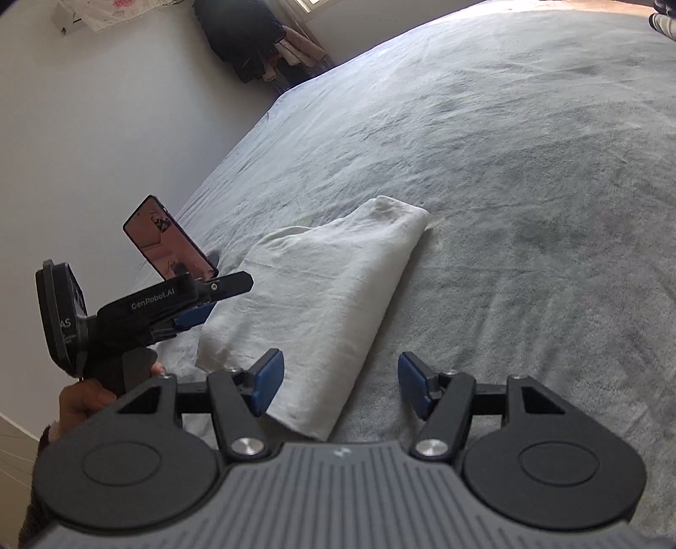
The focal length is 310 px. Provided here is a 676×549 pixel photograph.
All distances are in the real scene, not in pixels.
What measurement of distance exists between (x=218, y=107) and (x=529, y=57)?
7.434ft

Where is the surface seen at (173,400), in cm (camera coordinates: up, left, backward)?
(-3.1, 4.3, -6.9)

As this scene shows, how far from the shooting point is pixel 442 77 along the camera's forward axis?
422 mm

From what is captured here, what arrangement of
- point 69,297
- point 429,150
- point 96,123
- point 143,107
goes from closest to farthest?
point 69,297 → point 429,150 → point 96,123 → point 143,107

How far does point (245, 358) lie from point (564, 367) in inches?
7.26

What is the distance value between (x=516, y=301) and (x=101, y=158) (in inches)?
77.74

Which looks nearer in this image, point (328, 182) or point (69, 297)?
point (69, 297)

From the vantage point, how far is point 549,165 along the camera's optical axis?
0.610ft

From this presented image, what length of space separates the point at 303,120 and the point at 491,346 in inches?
32.51

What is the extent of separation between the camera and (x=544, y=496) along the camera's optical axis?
0.037m

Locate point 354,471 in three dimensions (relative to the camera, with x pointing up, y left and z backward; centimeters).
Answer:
(-3.6, -0.3, -5.1)

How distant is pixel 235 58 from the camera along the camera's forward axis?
195.7 centimetres

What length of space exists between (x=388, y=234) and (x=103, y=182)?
1.814 m

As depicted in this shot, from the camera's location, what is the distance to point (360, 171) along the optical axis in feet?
1.153

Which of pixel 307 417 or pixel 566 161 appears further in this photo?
pixel 566 161

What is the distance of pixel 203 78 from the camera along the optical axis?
1871 mm

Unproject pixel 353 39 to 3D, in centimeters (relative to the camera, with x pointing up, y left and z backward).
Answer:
(195.4, -10.9, -199.5)

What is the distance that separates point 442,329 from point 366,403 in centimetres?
5.7

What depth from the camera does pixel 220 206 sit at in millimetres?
709

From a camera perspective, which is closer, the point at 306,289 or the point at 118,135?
the point at 306,289

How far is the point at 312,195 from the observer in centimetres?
39.4

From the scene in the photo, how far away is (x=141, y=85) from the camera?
1.474 meters

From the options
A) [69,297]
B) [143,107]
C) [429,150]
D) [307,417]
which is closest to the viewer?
[307,417]
